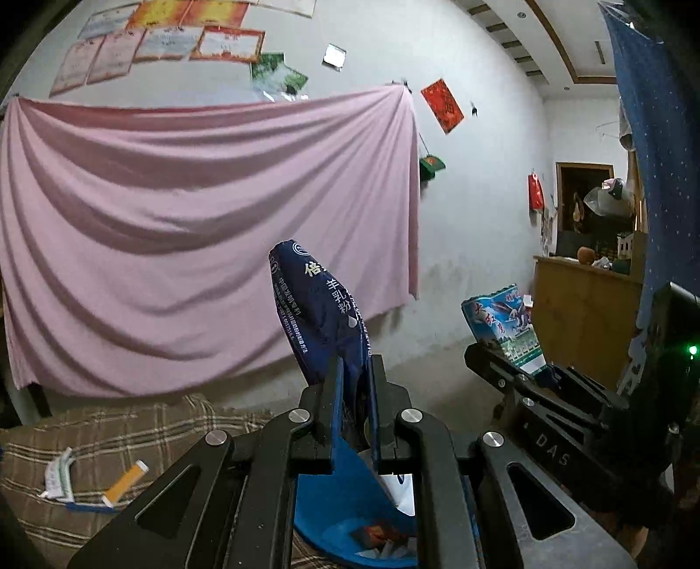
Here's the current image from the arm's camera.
camera to the point at (134,288) distance pls
I need it in feet. No need to be exact. Just the number. -> 2
If I'm looking through this camera, how far away is the point at (532,240), in feet? No need to be exact. Just the number. -> 8
The point at (532,240) and the point at (134,288): distance, in feet? No need to be exact. Just the number. -> 10
Between the point at (379,212) and the point at (482,118), which is nearer the lens? -> point at (379,212)
